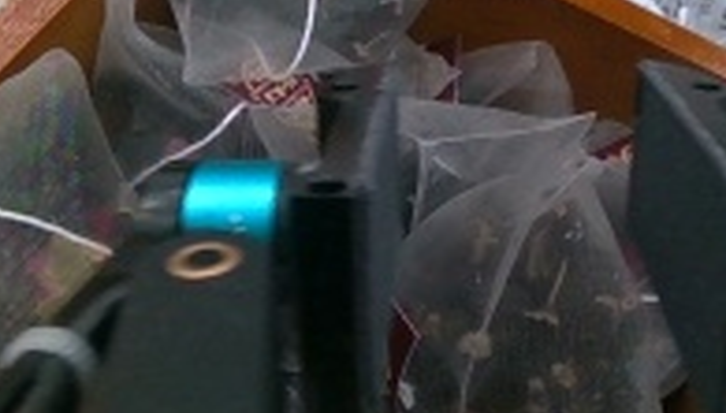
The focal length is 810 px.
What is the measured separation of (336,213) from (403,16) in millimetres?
74

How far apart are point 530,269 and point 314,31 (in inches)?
2.02

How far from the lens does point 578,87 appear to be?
6.03 inches

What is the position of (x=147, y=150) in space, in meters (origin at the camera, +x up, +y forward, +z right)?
(0.009, 0.123, -0.032)

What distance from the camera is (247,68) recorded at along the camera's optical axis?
0.126 meters

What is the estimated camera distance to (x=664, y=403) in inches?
4.73

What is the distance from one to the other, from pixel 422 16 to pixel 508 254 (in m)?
0.058

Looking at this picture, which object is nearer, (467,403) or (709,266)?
(709,266)

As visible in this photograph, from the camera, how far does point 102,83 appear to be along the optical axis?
0.126 meters

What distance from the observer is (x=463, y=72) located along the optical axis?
152 mm

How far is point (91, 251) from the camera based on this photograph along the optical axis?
0.366 ft

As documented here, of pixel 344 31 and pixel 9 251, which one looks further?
pixel 344 31

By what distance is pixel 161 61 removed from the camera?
0.125 metres

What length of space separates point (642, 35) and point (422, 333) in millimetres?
71

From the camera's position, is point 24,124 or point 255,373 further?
point 24,124

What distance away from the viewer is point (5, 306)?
0.354 ft

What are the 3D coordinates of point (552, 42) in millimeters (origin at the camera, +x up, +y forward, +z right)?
(31, 149, 36)

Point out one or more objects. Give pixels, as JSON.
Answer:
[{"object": "mesh pyramid tea bag", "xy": [523, 321]}]
